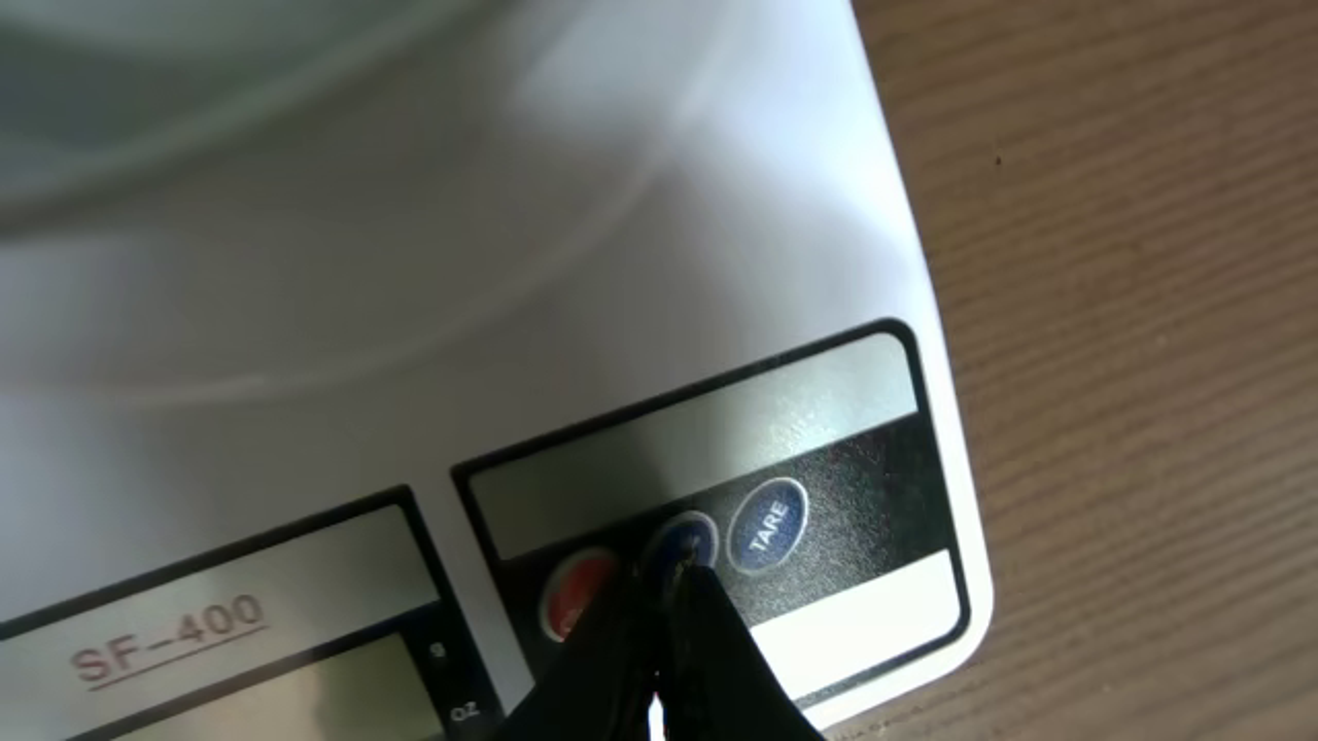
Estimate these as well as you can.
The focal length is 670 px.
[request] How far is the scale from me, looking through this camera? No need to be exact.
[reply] Maybe 9 cm.
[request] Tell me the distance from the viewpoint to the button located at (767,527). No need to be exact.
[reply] I'd say 10 cm.
